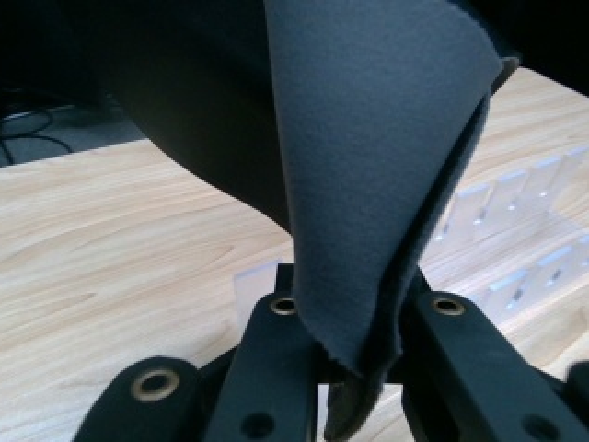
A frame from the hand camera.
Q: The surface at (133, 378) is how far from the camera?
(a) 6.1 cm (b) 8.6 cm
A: a
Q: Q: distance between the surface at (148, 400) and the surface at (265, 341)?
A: 2.0 cm.
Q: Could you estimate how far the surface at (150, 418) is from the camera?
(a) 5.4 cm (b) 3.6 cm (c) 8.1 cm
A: a
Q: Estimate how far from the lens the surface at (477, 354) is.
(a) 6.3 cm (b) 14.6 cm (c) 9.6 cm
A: a
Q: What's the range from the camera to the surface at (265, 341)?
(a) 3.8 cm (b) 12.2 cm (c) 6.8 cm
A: c
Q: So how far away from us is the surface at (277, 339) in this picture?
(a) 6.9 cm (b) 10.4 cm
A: a
